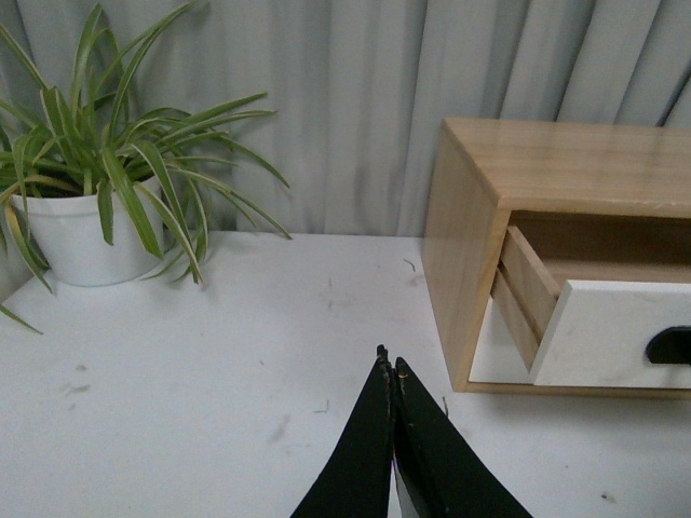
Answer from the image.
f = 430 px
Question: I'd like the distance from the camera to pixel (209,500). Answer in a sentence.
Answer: The estimated depth of pixel (209,500) from the camera is 12.8 inches.

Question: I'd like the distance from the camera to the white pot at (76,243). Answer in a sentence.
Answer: The estimated depth of the white pot at (76,243) from the camera is 19.8 inches.

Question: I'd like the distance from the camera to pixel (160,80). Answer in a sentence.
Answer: The estimated depth of pixel (160,80) from the camera is 22.4 inches.

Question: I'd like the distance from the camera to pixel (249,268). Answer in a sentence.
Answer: The estimated depth of pixel (249,268) from the camera is 23.9 inches.

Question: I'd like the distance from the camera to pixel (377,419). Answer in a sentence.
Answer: The estimated depth of pixel (377,419) from the camera is 3.0 inches.

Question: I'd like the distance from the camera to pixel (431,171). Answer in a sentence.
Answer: The estimated depth of pixel (431,171) from the camera is 24.4 inches.

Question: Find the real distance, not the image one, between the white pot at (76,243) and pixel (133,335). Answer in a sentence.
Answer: The 3D distance between the white pot at (76,243) and pixel (133,335) comes to 5.2 inches.

